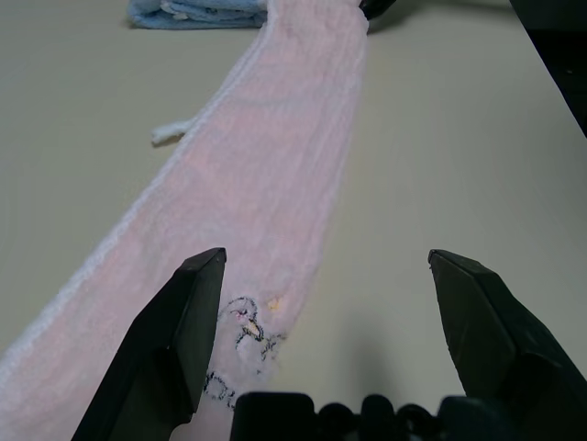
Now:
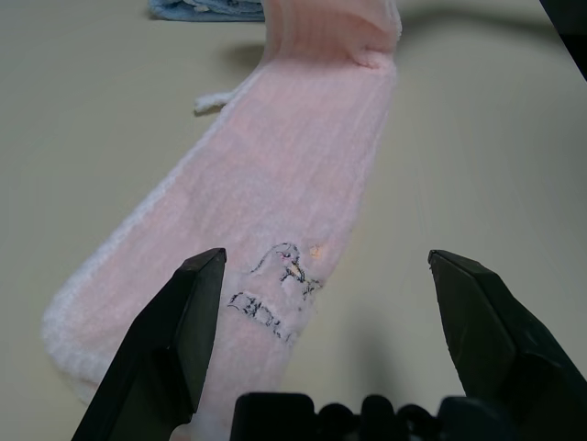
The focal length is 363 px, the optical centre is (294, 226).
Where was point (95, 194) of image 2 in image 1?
[44, 242]
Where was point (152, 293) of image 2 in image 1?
[99, 362]
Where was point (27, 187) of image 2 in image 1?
out of view
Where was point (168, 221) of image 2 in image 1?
[119, 275]
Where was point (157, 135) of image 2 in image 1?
[112, 171]
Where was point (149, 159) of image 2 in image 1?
[103, 199]
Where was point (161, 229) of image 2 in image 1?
[112, 284]
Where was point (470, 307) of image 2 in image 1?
on the gripper
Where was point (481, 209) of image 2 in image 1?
[449, 242]
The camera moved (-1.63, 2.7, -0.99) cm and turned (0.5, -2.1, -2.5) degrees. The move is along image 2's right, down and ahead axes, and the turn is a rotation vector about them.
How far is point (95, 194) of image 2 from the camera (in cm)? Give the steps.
In image 1: (44, 242)
Lens distortion: small
Corrected for the turn = (44, 242) rotated by (-0.5, 2.1, 2.5) degrees = (63, 234)
Shift in y = 234 − 194 = 40 px
Pixels from centre = 234 − 226 = 8 px
Depth = (focal length × move down − pixels from centre × move ahead) / shift = (363 × 2.7 − 8 × (-0.99)) / 40 = (980.1 − (-7.92)) / 40 = 988.02 / 40 = 24.7 cm
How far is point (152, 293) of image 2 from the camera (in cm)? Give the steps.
In image 1: (99, 362)
Lens distortion: small
Corrected for the turn = (99, 362) rotated by (-0.5, 2.1, 2.5) degrees = (110, 355)
Shift in y = 355 − 293 = 62 px
Pixels from centre = 355 − 226 = 129 px
Depth = (focal length × move down − pixels from centre × move ahead) / shift = (363 × 2.7 − 129 × (-0.99)) / 62 = (980.1 − (-127.71)) / 62 = 1107.81 / 62 = 17.9 cm
